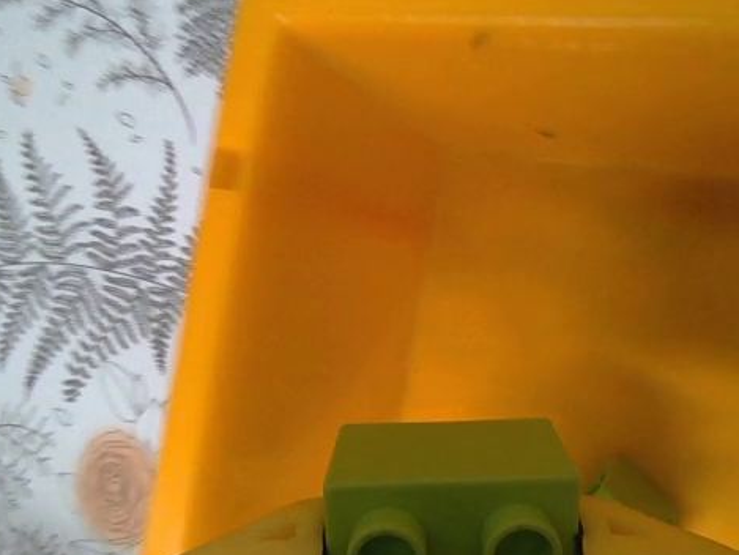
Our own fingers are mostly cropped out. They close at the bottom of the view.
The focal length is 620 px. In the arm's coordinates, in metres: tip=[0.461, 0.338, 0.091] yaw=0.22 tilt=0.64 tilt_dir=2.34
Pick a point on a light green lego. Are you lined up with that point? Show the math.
Light green lego: at (451, 502)
Spot straight below the gripper: (448, 532)
Offset right in the picture ~ 0.009 m
Offset up in the picture ~ 0.010 m
Picture right, in the arm's axes = (cos(yaw), sin(yaw)) = (cos(0.22), sin(0.22)) = (0.976, 0.218)
Picture up, in the arm's axes = (-sin(yaw), cos(yaw)) = (-0.218, 0.976)
Move = offset right * picture right + offset up * picture up = 0.009 * (0.976, 0.218) + 0.010 * (-0.218, 0.976) = (0.007, 0.012) m
Target = tip + move = (0.461, 0.338) + (0.007, 0.012) = (0.468, 0.350) m
Length of the move = sqrt(0.007**2 + 0.012**2) = 0.014 m
Lined up (within 0.02 m)? 0.014 < 0.02, so yes
